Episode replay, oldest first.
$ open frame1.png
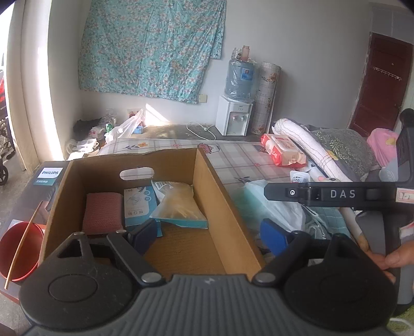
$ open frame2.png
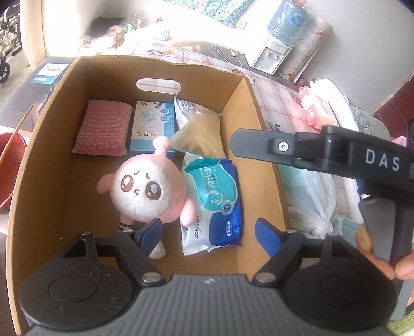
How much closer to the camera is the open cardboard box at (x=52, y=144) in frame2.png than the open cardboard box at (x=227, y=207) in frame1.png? 12.6 centimeters
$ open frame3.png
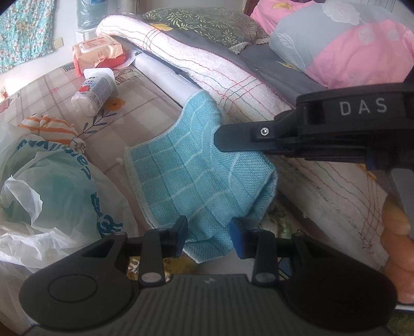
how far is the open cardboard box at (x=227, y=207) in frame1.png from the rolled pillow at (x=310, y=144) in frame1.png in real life 50.1 centimeters
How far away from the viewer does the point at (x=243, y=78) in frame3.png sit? 25.5 centimeters
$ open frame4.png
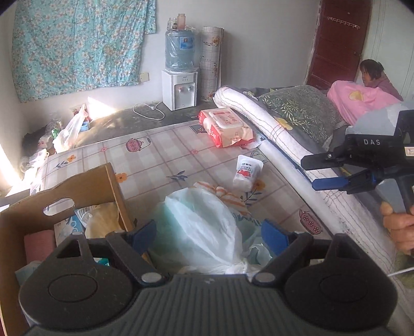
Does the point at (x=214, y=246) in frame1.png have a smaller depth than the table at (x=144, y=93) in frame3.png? No
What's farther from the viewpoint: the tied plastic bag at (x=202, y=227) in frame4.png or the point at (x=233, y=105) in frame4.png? The point at (x=233, y=105) in frame4.png
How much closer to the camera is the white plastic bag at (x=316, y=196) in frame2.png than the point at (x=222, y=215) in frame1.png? 6.5 centimeters
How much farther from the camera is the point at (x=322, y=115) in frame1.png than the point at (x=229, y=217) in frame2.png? 196.3 centimeters
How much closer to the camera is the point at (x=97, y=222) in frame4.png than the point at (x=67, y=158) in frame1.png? 97.0 centimeters
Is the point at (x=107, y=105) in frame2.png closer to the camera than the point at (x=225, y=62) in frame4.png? Yes
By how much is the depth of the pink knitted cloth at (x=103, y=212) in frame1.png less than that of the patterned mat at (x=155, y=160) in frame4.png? 16.5 centimeters
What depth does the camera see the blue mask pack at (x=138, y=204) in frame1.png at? 38.1 centimeters
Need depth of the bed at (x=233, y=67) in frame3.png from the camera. 26.5 centimeters
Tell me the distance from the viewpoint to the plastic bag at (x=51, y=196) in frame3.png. 10.3 centimeters
